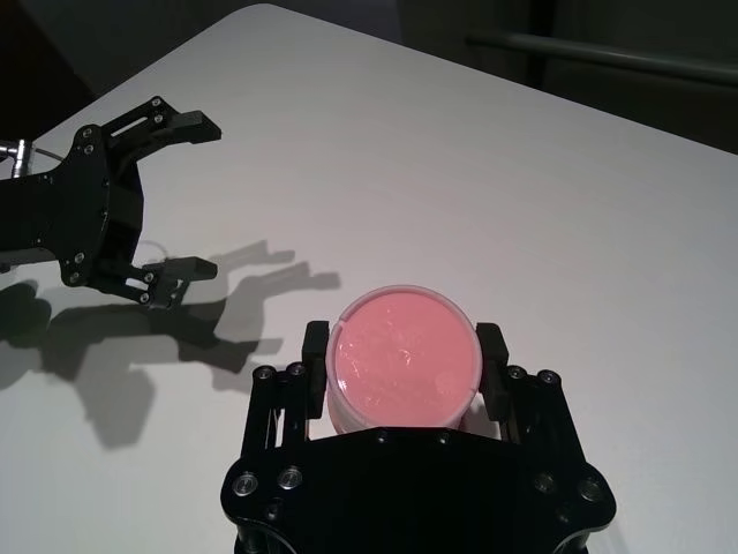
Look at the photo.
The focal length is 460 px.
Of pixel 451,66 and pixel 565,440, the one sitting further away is pixel 451,66.
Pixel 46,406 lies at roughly 0.341 m from the camera.
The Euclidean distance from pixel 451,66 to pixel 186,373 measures 0.387 m.
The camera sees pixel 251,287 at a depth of 0.363 m.
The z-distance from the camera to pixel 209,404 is 0.314 m.
